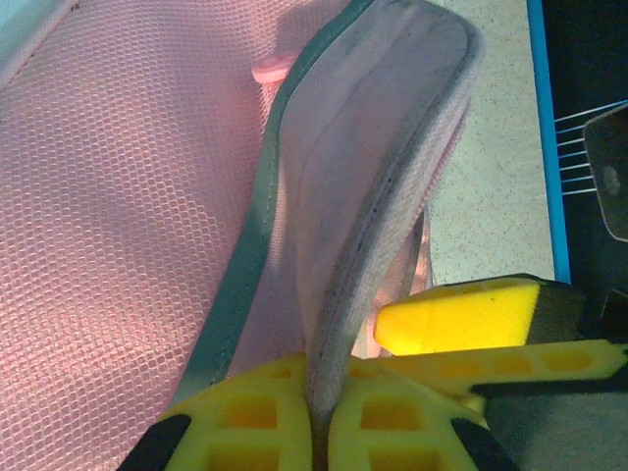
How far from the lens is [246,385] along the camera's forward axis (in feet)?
0.240

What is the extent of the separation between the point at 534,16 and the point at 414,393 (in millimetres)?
649

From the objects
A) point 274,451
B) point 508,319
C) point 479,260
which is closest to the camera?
point 274,451

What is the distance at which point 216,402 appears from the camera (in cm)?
6.7

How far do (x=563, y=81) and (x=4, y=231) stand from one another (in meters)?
0.666

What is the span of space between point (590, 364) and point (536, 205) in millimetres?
488

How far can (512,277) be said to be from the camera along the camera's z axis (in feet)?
0.498

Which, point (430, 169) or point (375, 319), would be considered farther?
point (375, 319)

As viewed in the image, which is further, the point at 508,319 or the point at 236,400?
the point at 508,319

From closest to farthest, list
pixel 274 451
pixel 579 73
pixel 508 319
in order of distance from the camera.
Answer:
pixel 274 451 → pixel 508 319 → pixel 579 73

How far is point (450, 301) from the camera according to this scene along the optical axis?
5.72 inches

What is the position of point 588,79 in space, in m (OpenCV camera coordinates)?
(0.383, -0.216, 0.527)

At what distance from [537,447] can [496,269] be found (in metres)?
0.395

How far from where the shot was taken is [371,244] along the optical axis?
0.069m

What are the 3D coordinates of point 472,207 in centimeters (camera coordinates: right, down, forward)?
(17.2, -3.0, 41.4)

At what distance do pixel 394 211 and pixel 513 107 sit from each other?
505 mm

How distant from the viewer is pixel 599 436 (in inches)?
2.74

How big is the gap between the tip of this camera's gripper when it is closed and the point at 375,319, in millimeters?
67

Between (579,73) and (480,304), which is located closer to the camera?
(480,304)

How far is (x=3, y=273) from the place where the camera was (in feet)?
0.394

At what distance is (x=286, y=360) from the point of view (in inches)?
3.31

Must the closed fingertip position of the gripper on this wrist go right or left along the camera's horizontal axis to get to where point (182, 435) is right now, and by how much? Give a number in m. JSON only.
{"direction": "left", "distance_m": 0.021}

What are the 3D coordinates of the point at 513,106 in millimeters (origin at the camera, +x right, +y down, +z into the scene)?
(255, -164, 484)

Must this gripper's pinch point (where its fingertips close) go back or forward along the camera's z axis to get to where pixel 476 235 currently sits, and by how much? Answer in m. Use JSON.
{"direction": "forward", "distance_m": 0.321}

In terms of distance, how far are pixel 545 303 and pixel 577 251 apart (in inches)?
20.16

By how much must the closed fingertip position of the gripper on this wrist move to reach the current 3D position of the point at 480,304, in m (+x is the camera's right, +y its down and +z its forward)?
(0.061, -0.008, 0.050)

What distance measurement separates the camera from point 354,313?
6.9cm
